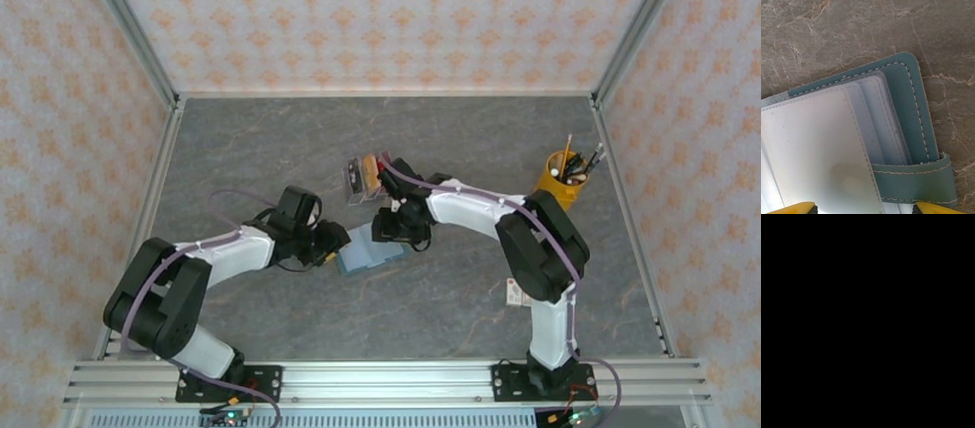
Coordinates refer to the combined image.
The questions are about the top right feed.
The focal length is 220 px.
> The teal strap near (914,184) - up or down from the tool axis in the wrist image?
Up
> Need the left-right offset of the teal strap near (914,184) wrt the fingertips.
Right: 19 millimetres
